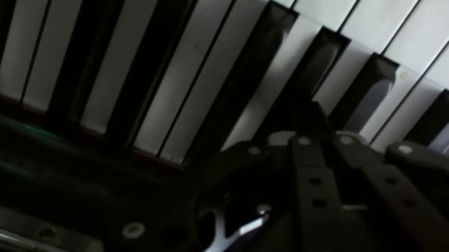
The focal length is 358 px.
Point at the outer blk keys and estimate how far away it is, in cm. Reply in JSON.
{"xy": [274, 37], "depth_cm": 15.2}
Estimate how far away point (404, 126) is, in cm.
17.7
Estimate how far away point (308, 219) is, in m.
0.081
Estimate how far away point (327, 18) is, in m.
0.157
